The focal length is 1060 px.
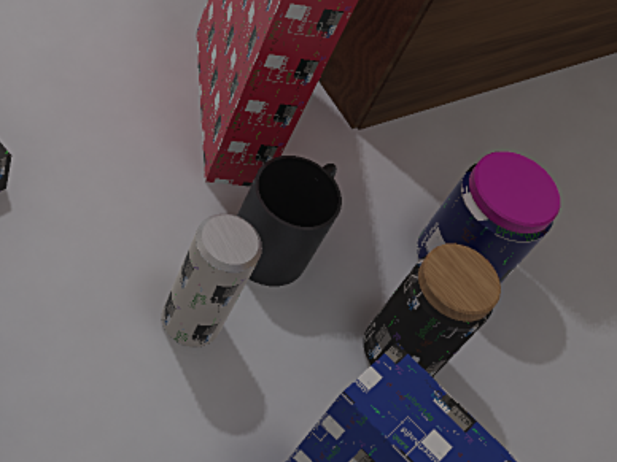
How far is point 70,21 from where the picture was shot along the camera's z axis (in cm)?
106.8

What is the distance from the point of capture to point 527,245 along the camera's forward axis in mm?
958

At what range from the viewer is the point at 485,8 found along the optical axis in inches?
40.63

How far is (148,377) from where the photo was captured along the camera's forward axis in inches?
34.57

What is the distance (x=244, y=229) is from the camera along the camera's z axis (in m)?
0.825

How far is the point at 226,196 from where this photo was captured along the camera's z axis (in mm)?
1008

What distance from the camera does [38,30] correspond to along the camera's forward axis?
1.047 m

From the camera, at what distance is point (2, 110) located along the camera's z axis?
3.209ft

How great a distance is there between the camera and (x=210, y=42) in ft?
3.419
